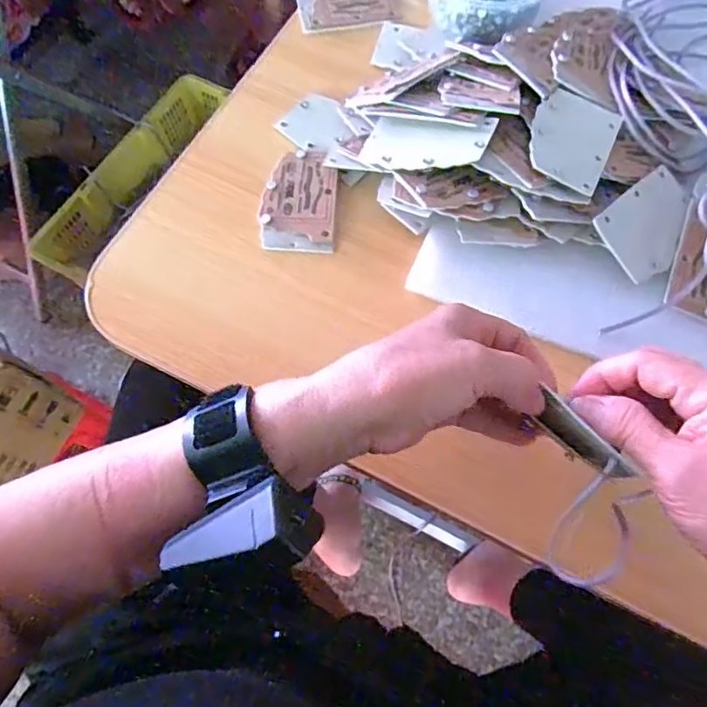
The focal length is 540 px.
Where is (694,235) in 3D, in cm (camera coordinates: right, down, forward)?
(23.3, -8.1, 37.1)

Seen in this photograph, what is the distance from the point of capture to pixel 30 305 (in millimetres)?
1133

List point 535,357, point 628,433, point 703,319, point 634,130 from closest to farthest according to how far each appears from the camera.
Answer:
point 628,433
point 535,357
point 703,319
point 634,130

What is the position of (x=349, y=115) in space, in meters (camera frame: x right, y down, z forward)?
(-0.003, -0.179, 0.410)

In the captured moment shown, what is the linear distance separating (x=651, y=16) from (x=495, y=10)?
0.146 metres

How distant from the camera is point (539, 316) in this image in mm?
369

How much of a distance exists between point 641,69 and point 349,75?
0.740 ft

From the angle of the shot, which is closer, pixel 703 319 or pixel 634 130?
pixel 703 319

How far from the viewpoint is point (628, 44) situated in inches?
16.88

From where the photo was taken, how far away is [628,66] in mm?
409

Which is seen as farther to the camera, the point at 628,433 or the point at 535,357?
the point at 535,357

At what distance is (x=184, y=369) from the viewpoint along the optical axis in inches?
14.41

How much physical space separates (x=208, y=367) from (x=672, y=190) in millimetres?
347

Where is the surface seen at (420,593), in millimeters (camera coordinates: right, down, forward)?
(116, 417, 947)

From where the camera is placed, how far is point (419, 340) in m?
0.255

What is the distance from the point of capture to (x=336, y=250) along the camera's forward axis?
39.4 centimetres

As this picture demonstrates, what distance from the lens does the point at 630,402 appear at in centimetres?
25.4

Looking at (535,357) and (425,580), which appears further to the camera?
(425,580)

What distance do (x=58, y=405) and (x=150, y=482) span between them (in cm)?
55.2

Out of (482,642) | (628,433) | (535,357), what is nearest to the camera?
(628,433)

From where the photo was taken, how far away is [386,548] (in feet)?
3.144

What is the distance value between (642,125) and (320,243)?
0.246 meters

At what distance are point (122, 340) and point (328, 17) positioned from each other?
1.108ft
